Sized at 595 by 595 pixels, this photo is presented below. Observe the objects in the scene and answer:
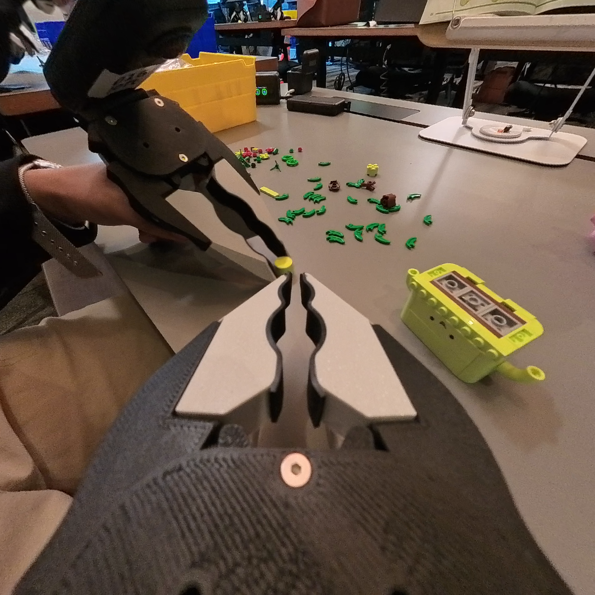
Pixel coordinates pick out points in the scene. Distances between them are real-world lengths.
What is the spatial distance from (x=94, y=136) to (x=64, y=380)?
0.216 metres

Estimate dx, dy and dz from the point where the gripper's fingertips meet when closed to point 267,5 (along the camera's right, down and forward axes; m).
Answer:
(-0.255, -2.502, 2.000)

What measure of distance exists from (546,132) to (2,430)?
795mm

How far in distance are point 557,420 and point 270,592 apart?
0.184 m

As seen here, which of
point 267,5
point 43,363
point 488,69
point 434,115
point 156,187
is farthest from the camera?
point 488,69

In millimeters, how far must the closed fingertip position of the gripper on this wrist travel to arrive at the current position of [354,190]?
230

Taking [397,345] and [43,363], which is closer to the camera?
[397,345]

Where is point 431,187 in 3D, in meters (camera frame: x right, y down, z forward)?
(0.177, -0.145, 0.328)

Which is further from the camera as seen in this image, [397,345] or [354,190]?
[354,190]

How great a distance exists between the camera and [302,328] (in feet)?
0.615

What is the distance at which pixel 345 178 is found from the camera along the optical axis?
1.166 feet

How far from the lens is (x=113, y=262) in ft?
0.810

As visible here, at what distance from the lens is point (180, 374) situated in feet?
0.243

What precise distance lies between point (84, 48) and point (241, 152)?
0.305m

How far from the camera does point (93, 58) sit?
4.92 inches

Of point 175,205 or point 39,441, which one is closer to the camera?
point 175,205

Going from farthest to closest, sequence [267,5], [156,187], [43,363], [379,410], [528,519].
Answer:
[267,5] > [43,363] > [156,187] > [528,519] > [379,410]

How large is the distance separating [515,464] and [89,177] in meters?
0.327

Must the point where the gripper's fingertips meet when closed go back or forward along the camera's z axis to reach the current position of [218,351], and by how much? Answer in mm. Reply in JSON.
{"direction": "back", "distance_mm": 70}

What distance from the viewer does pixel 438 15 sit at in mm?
347

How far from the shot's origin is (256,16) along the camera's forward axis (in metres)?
2.014

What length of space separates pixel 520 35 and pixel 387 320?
409 mm

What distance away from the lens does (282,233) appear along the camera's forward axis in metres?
0.271

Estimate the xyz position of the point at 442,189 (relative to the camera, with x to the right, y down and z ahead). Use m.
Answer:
(0.187, -0.140, 0.323)

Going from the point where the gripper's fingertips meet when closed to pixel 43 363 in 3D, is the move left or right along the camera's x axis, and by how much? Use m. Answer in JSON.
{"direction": "left", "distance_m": 0.239}

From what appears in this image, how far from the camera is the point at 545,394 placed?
15.0cm

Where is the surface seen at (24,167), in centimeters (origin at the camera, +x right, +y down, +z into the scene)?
(-21.5, -10.2, 19.6)
